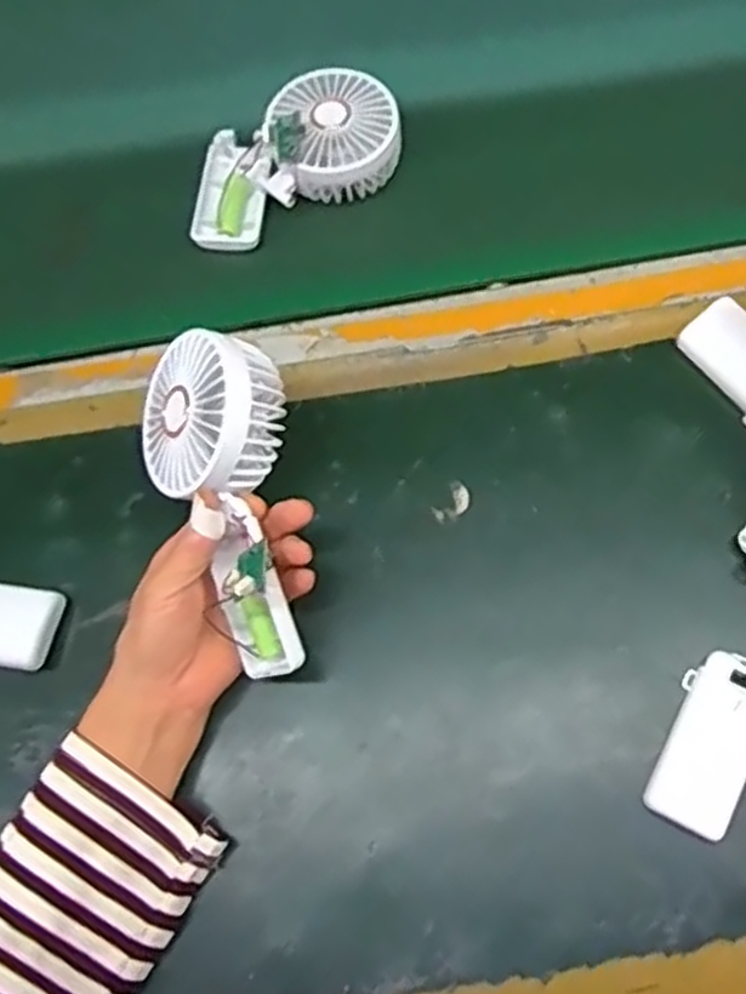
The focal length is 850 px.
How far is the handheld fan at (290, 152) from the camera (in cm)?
57.4
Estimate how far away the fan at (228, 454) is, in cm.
42.9
